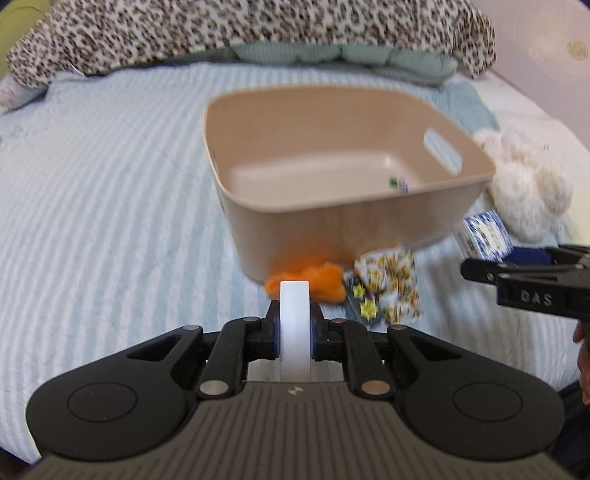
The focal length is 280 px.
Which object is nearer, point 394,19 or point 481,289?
point 481,289

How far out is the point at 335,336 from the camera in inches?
3.76

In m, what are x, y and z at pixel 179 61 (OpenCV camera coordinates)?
(-0.303, -0.462, 0.558)

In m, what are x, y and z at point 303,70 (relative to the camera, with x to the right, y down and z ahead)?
(0.019, -0.433, 0.611)

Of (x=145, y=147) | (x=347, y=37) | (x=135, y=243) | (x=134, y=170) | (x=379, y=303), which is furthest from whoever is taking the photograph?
(x=347, y=37)

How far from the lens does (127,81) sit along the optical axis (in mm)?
502

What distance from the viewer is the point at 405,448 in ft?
0.126

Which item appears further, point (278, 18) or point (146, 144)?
point (278, 18)

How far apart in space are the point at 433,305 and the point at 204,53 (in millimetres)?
728

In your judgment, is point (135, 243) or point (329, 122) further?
point (329, 122)

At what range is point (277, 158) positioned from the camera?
360 mm

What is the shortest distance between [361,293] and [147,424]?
21.5cm

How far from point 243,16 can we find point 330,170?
0.479 metres

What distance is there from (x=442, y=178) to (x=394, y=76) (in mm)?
553

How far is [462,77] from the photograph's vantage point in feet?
2.153

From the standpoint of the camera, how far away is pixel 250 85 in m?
0.524

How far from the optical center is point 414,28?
512 mm

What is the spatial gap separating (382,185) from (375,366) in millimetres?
337

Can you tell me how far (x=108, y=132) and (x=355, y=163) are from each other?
41.8 centimetres

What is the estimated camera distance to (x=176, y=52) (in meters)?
0.527

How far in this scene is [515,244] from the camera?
0.336m

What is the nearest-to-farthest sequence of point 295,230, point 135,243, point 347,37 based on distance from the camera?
point 295,230 → point 135,243 → point 347,37

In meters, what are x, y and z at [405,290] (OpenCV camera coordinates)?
(0.102, 0.047, 0.238)
